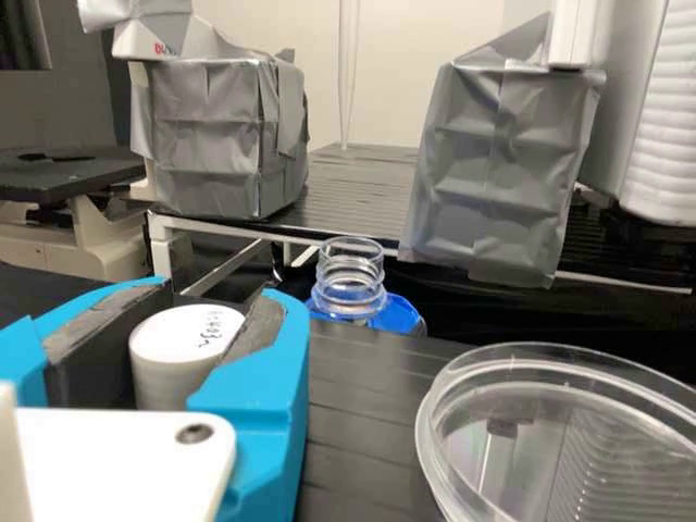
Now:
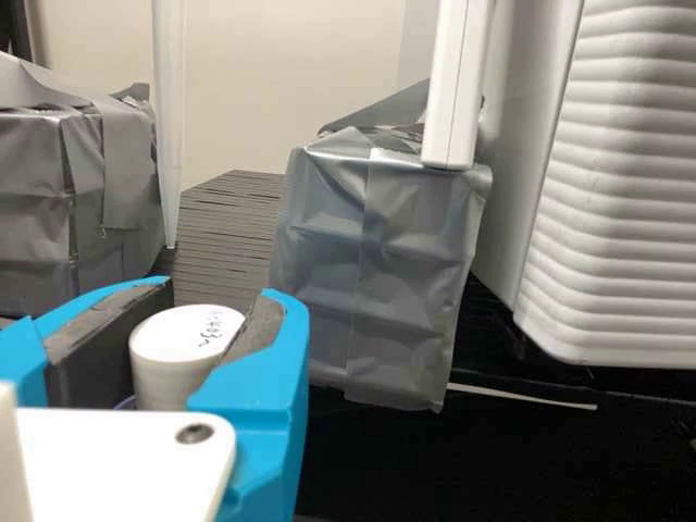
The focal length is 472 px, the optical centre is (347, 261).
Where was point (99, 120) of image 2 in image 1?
[276, 67]
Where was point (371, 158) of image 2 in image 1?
[505, 67]
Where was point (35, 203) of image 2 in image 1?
[236, 128]
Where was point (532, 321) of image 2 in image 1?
[636, 197]
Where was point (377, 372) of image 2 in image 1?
[499, 250]
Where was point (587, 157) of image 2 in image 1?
[688, 51]
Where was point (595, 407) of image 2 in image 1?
[689, 291]
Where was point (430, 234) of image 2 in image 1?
[551, 127]
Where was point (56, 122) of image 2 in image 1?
[256, 63]
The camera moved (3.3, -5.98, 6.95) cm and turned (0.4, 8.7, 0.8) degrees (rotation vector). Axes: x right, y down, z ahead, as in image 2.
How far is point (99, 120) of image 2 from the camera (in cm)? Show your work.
Match in image 1: (276, 67)
Lens distortion: small
With the camera's turn undone = (276, 67) rotated by (-0.4, -8.7, -0.8) degrees = (198, 66)
Disparity in x = 198 - 99 = 99 px
Pixels from centre = 198 - 347 = -149 px
Depth = (focal length × move right - pixels from centre × move ahead) / disparity = (472 × 3.3 - (-149) × 6.95) / 99 = (1557.6 - (-1035.55)) / 99 = 2593.15 / 99 = 26.2 cm
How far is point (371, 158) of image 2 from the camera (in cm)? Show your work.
Match in image 1: (505, 67)
Lens distortion: small
With the camera's turn undone = (505, 67) rotated by (-0.4, -8.7, -0.8) degrees = (426, 76)
Disparity in y = 76 - 158 = -82 px
Pixels from centre = 76 - 261 = -185 px
Depth = (focal length × move down - pixels from centre × move ahead) / disparity = (472 × (-5.98) - (-185) × 6.95) / (-82) = (-2822.56 - (-1285.75)) / (-82) = -1536.81 / (-82) = 18.7 cm
